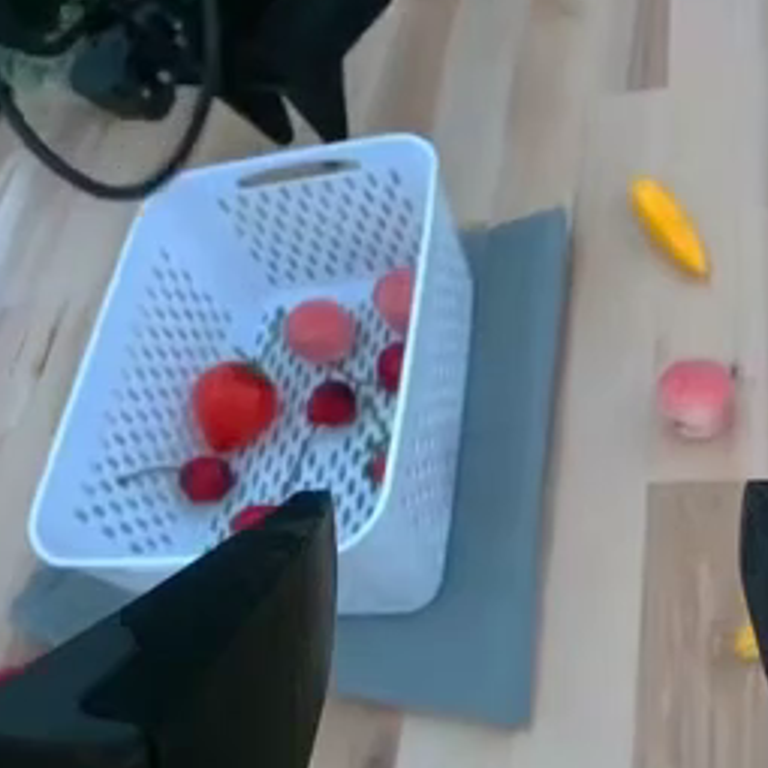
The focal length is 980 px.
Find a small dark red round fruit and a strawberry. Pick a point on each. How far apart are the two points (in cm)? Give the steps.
Small dark red round fruit: at (329, 405), depth ≈ 43.9 cm
Strawberry: at (236, 396), depth ≈ 44.3 cm
Offset across the image ≈ 4.3 cm
Depth offset = 44.3 − 43.9 = 0.4 cm
Distance = √(offset across the image² + depth offset²) = √(4.3² + 0.4²) = 4.3 cm
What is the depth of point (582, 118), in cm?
51.8
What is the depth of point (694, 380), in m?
0.384
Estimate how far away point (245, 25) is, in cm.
47.0
